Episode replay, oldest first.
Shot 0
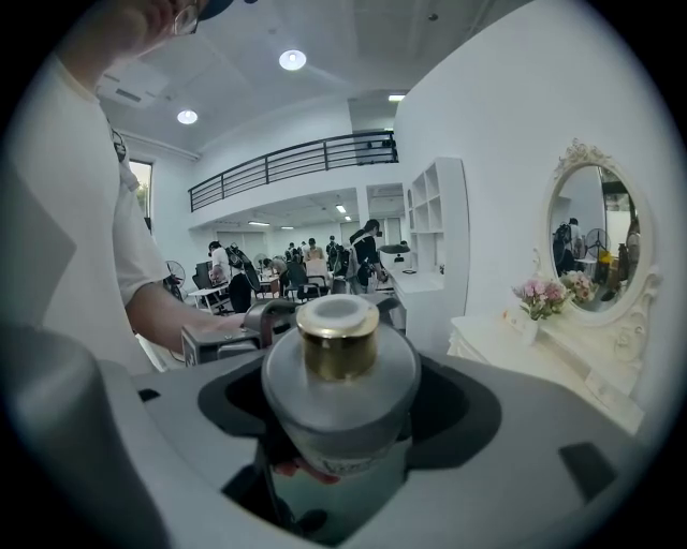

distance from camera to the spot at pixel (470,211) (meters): 1.08
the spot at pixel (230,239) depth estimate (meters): 5.33
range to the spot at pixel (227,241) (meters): 5.31
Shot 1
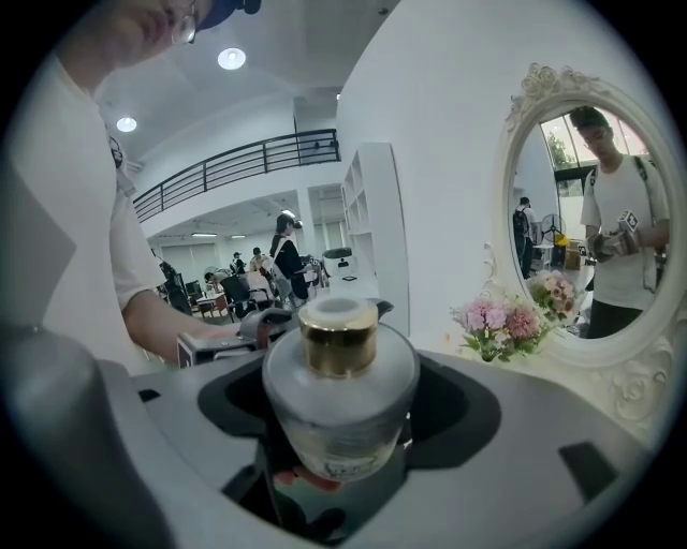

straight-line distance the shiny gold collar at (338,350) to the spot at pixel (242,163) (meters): 4.14
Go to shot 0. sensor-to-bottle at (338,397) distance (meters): 0.06
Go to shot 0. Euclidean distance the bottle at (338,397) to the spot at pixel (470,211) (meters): 1.56
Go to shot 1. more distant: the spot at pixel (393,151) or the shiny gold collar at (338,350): spot at pixel (393,151)
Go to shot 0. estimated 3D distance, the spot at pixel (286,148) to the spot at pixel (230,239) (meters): 3.98
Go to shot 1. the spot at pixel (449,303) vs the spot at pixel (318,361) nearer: spot at pixel (318,361)
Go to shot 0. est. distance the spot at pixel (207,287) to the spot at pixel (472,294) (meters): 3.68
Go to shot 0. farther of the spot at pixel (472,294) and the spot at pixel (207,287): spot at pixel (207,287)
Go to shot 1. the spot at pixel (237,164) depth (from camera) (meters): 2.71
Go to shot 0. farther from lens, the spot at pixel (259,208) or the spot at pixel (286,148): spot at pixel (259,208)
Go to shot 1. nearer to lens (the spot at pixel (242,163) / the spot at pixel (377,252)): spot at pixel (377,252)
